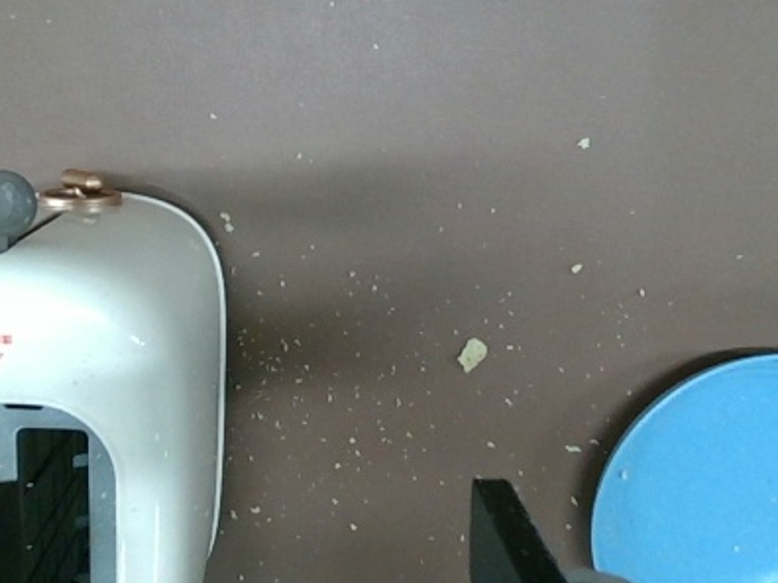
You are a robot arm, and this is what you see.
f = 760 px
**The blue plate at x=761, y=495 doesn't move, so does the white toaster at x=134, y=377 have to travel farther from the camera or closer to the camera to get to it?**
farther

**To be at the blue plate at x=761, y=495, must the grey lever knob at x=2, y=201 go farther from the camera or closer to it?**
farther

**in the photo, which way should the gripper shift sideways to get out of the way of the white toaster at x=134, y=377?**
right

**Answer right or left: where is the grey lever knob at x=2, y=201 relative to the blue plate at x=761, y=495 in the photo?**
left

